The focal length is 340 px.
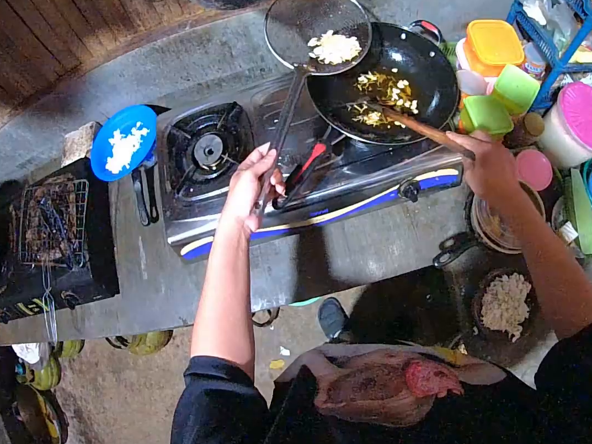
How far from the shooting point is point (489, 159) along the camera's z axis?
0.412 meters

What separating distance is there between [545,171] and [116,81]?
3.682 feet

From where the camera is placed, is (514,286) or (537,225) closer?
(537,225)

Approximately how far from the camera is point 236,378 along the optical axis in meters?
0.374

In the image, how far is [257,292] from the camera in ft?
2.600

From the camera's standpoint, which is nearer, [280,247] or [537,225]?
[537,225]

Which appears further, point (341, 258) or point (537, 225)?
point (341, 258)

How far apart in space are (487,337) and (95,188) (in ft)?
3.754

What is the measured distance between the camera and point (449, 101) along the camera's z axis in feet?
1.980

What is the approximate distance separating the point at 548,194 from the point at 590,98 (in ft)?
0.966

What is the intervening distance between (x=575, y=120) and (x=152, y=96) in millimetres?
1103

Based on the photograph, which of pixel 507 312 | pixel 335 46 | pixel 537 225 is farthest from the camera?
pixel 507 312

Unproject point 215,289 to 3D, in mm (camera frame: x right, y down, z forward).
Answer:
(-107, 88, 430)

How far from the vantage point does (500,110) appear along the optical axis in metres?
0.657

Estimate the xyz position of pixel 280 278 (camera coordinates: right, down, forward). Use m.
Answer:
(-0.037, 0.131, 0.790)

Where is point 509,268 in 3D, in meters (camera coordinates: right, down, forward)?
(0.499, 0.121, 0.687)

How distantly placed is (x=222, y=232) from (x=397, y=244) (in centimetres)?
46.3

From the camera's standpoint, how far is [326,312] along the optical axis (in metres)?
1.384

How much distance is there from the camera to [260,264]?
2.643 ft

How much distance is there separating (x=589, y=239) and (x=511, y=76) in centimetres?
48.4

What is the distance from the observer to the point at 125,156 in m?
0.813

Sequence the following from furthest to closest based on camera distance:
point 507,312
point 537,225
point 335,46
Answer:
point 507,312
point 335,46
point 537,225

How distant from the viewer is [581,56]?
560mm
